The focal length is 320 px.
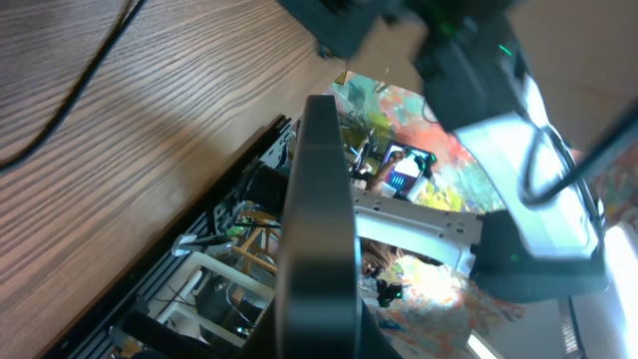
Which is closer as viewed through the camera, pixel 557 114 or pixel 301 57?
pixel 301 57

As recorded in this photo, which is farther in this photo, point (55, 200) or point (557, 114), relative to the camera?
point (557, 114)

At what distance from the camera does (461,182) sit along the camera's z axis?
2647 mm

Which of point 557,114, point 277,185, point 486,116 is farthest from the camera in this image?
point 557,114

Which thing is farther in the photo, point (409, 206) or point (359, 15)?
point (409, 206)

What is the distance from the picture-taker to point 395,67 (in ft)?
2.74

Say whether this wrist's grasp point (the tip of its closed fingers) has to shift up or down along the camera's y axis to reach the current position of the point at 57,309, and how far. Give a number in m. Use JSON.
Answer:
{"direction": "down", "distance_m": 0.079}

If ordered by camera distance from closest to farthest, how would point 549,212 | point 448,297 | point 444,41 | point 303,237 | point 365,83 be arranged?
point 303,237, point 444,41, point 549,212, point 365,83, point 448,297

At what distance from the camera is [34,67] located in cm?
18.6

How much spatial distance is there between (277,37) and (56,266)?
14.23 inches

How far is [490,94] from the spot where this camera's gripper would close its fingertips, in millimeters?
190

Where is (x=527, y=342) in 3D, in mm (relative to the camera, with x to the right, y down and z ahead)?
(1885, 1467, 2894)

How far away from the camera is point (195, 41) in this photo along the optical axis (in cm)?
29.9

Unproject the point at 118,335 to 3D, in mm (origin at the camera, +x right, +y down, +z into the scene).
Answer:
(-212, 163, 337)

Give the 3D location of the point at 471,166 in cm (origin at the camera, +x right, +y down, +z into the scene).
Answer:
(119.8, -11.5, 255.1)

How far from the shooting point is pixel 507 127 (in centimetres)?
23.5

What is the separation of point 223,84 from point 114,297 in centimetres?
25.8

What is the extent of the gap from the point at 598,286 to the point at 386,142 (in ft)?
7.97

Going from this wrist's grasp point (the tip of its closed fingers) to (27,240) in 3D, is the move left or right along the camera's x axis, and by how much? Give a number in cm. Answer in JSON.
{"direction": "left", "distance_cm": 20.6}

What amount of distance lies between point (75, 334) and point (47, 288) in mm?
76

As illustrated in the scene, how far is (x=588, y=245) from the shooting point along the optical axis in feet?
0.93

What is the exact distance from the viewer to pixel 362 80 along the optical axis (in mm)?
2497

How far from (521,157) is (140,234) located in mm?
372

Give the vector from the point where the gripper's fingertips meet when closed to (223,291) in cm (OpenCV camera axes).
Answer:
(-79.2, 88.5, 256.8)

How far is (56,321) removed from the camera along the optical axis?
0.29m

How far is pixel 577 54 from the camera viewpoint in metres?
0.67

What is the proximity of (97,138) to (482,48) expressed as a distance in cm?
28.2
